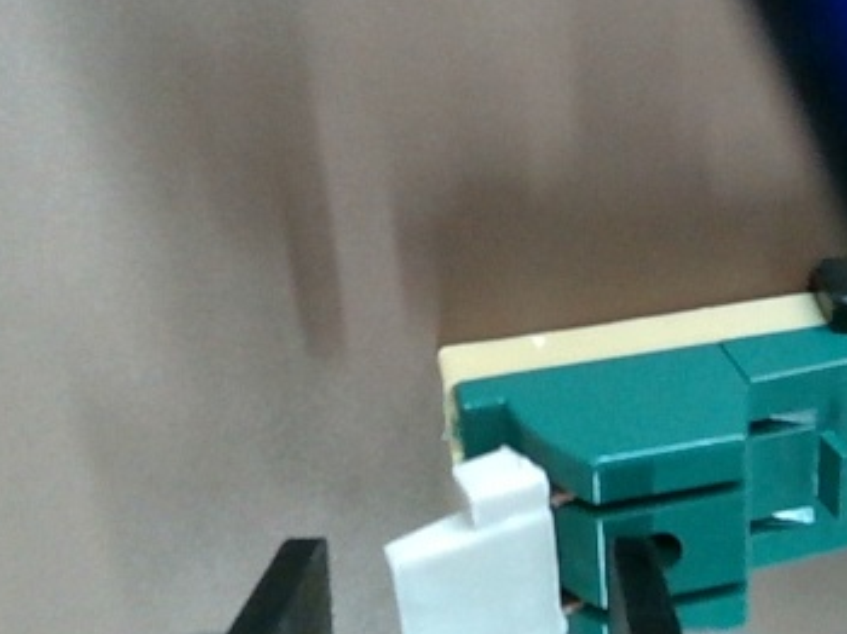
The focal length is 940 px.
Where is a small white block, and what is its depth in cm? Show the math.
Position in the image: (473, 598)
Opposite edges: (393, 577), (558, 554)
Size in the image = sqrt((558 - 393)^2 + (577 - 554)^2) = 167 px
True size: about 2.7 cm
Depth = focal length * true size / size in the image = 940 * 2.7 / 167 = 15.2 cm
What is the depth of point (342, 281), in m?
0.18
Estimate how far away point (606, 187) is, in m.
0.18
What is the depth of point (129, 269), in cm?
17.2
